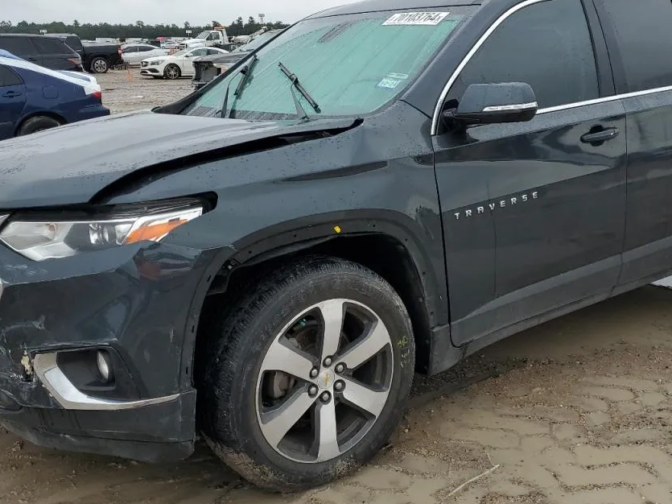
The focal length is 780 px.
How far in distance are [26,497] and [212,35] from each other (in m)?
50.3

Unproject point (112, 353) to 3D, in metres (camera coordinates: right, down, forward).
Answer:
(-0.69, 0.31, 2.45)

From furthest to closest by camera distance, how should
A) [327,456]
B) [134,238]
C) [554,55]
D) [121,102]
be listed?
[121,102]
[554,55]
[327,456]
[134,238]

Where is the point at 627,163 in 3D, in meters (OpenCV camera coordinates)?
(1.34, -0.41, 3.52)

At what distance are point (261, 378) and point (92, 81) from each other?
928 centimetres

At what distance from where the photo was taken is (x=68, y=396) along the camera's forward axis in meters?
2.48

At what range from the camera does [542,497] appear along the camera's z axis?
9.21ft

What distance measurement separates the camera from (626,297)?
497 centimetres

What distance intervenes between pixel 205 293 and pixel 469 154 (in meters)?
1.18

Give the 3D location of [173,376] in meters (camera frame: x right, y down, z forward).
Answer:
(-0.51, 0.39, 2.52)

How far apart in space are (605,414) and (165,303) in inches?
80.8

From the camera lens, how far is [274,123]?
120 inches

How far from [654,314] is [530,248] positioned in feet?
6.07

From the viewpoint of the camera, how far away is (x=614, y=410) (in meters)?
3.45

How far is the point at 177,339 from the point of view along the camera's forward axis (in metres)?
2.49

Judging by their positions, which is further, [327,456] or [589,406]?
[589,406]

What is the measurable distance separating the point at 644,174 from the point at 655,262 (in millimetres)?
496

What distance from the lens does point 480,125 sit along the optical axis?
3.04 m

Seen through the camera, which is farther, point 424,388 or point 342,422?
point 424,388

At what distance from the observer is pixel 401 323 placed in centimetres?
292

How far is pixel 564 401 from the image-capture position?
355 centimetres

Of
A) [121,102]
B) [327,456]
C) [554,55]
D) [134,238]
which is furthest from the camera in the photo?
[121,102]

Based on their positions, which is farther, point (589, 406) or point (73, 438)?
point (589, 406)
